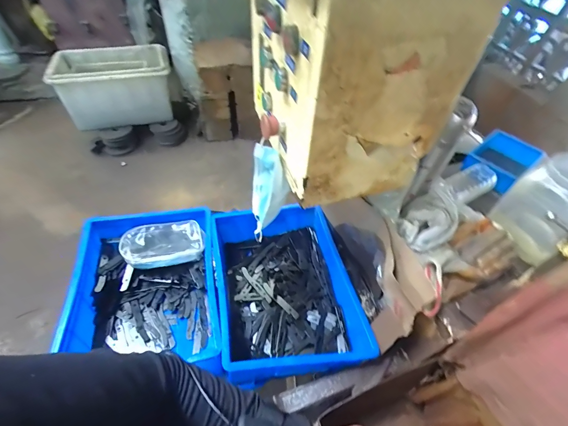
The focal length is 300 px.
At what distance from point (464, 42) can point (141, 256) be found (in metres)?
0.73

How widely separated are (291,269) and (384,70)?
0.55 meters

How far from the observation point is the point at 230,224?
82.0cm

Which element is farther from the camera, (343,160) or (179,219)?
(179,219)

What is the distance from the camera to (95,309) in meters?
0.68

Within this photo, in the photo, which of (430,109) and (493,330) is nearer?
(430,109)

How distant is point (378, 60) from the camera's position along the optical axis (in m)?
0.30

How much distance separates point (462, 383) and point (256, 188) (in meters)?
0.47

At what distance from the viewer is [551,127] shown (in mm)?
2017

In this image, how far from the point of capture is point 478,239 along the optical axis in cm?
52.0

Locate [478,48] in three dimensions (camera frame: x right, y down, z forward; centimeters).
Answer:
(21.6, -18.3, 33.0)

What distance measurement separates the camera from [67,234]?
167.5 centimetres

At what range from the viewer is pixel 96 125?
1983mm

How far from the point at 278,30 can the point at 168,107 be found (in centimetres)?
186.8

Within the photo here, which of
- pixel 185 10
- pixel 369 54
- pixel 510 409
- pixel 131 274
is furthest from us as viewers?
pixel 185 10

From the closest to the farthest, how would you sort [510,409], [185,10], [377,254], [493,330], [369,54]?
1. [369,54]
2. [510,409]
3. [493,330]
4. [377,254]
5. [185,10]

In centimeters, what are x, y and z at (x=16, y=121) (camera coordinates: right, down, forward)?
(-185.4, -63.3, 205.4)

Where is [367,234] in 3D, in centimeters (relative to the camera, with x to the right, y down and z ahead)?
(17.3, 4.4, 61.3)

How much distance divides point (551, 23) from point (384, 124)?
2619 mm

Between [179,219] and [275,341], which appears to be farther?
[179,219]

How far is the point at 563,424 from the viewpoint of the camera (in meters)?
0.33

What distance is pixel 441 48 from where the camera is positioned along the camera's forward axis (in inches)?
12.42

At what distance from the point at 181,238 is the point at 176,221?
0.176ft
